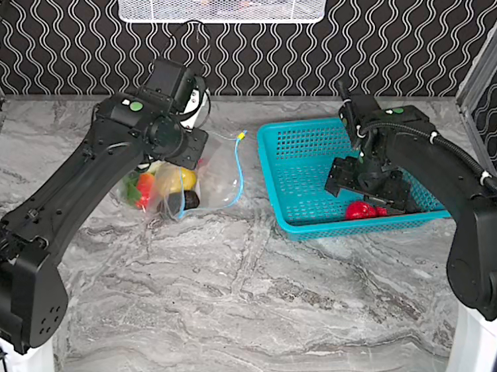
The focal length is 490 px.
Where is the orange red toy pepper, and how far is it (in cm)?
(146, 189), 98.4 cm
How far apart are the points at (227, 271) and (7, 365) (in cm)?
47.4
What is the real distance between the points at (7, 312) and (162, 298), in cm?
44.8
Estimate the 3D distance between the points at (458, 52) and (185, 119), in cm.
77.7
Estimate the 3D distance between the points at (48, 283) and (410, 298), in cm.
70.2
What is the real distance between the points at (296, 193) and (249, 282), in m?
0.231
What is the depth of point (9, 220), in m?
0.495
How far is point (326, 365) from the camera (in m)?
0.840
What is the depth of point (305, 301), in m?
0.909
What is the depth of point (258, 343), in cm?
86.5
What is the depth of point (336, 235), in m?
0.970
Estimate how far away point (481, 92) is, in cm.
120.9
